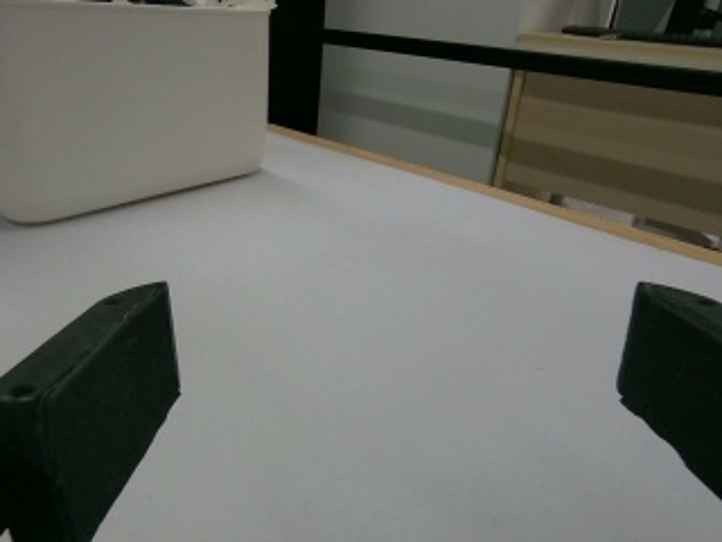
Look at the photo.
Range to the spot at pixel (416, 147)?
The photo places the spot at pixel (416, 147) at a depth of 170.4 centimeters.
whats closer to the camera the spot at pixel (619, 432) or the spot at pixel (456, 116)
Of the spot at pixel (619, 432) and the spot at pixel (456, 116), the one in front from the camera's view is the spot at pixel (619, 432).
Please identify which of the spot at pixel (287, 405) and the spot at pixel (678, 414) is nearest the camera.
When the spot at pixel (287, 405) and the spot at pixel (678, 414) are compared by distance to the camera, the closer is the spot at pixel (678, 414).
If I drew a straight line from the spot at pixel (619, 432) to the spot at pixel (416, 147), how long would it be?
The real-world distance between the spot at pixel (619, 432) and the spot at pixel (416, 147) is approximately 157.2 centimeters.
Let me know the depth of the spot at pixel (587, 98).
From where the picture was taken, the spot at pixel (587, 98) is about 134.1 centimeters away.
